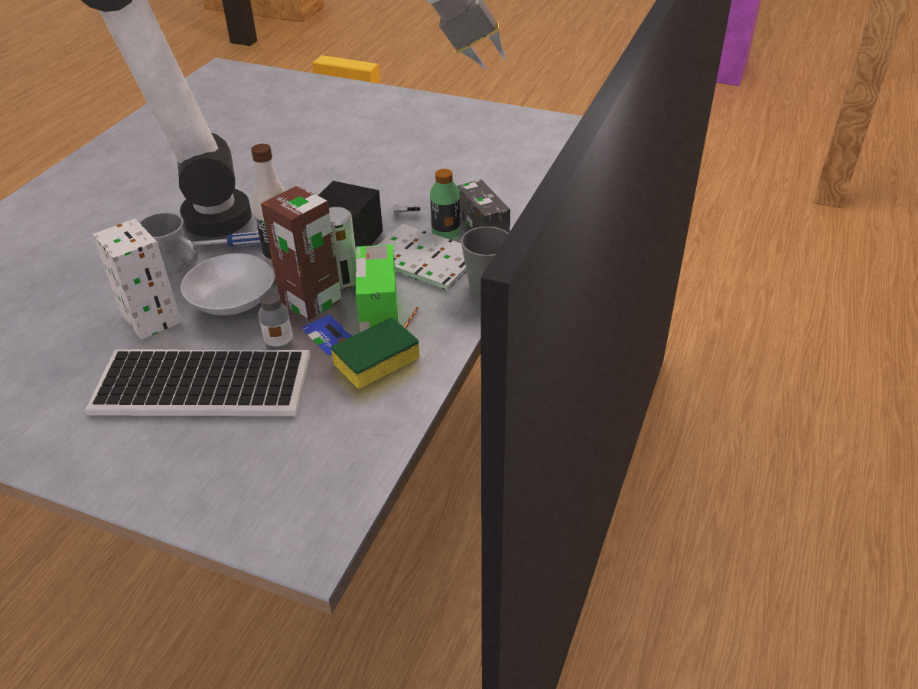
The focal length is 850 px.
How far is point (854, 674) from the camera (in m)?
1.58
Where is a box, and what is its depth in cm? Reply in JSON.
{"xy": [483, 207], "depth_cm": 149.7}
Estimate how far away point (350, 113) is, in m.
1.92
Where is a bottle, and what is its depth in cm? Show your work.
Pixel: (275, 322)
Edge pixels: (269, 292), (280, 349)
Size in pixels = √((280 − 269)² + (349 − 292)²) = 58 px
Actual size ≈ 9.0 cm
Depth = focal length × actual size ÷ size in pixels = 850 × 9.0 ÷ 58 = 131.9 cm
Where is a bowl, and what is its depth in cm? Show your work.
Pixel: (228, 283)
Edge pixels: (181, 284), (271, 284)
Size in pixels = 271 − 181 = 90 px
Actual size ≈ 14.5 cm
Depth = focal length × actual size ÷ size in pixels = 850 × 14.5 ÷ 90 = 136.9 cm
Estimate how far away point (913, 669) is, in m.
1.59
